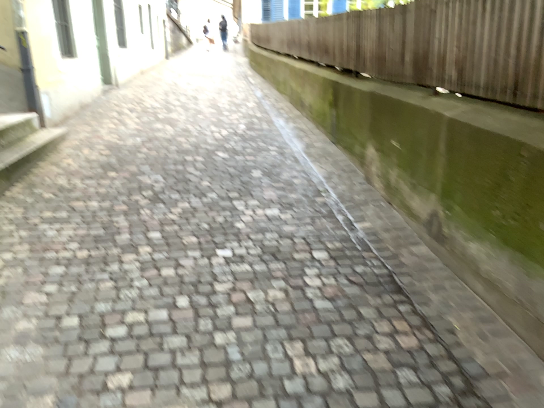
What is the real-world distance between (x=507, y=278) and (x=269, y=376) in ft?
3.88

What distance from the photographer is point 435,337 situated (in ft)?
6.91

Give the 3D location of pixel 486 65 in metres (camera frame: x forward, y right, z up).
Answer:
(2.38, 1.15, 0.73)

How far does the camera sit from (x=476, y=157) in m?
2.29

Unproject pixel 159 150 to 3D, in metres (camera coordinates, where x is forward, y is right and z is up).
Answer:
(4.99, -1.19, 0.59)

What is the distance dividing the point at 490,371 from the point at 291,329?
0.87 metres

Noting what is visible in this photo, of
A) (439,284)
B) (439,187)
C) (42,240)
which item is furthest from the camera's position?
(42,240)

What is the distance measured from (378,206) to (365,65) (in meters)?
1.56

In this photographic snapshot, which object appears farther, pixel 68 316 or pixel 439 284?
pixel 439 284

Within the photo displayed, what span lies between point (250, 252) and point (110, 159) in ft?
8.11

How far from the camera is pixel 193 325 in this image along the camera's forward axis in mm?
2156

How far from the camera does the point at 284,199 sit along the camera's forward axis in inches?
146

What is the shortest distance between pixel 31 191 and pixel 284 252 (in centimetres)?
229

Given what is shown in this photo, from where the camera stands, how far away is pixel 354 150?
4484 millimetres

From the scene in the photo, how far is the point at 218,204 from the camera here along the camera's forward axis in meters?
3.58

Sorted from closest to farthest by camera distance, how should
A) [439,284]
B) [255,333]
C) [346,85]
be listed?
[255,333] < [439,284] < [346,85]

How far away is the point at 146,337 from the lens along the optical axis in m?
2.06

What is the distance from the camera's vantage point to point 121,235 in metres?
3.02

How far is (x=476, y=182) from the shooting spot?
2301 millimetres

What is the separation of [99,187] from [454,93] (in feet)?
9.35

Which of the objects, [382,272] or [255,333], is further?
[382,272]

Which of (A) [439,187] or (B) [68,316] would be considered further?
(A) [439,187]

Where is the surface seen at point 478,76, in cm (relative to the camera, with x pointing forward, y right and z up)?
(246, 114, 69)
